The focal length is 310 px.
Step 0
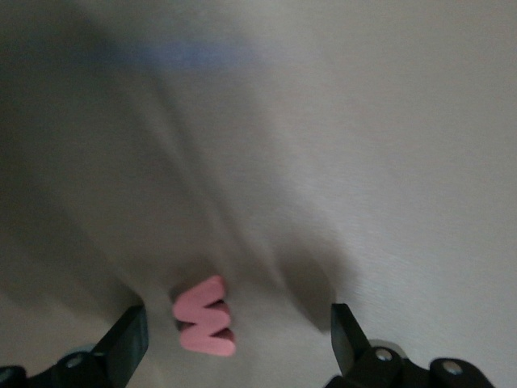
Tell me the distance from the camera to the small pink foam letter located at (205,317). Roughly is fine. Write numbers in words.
Fourteen centimetres.
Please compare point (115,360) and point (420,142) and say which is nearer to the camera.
Point (115,360).
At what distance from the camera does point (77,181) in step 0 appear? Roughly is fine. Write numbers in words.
Fourteen centimetres.
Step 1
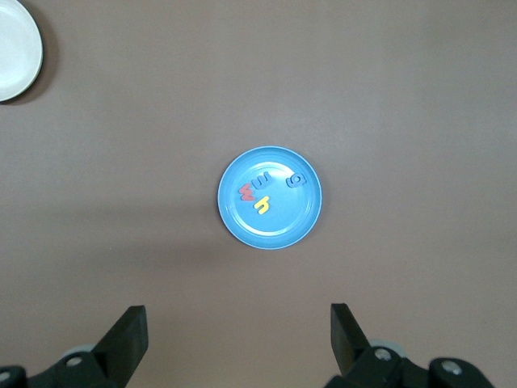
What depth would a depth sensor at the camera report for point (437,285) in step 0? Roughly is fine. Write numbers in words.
Fifteen centimetres.
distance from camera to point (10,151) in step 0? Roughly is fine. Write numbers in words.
Fourteen centimetres.
